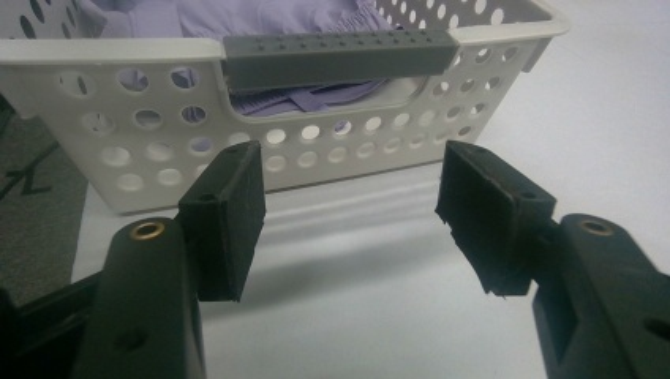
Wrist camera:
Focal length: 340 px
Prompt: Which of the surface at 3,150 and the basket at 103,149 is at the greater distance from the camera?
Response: My answer is the surface at 3,150.

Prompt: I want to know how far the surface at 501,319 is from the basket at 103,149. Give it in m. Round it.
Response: It's about 0.17 meters.

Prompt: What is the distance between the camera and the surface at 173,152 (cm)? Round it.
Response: 13 centimeters from the camera.

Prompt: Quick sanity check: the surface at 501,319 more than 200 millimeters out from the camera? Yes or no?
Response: No

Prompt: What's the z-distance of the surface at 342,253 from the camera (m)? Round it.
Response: The camera is 0.16 meters from the surface at 342,253.

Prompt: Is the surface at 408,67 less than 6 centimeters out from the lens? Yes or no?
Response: No

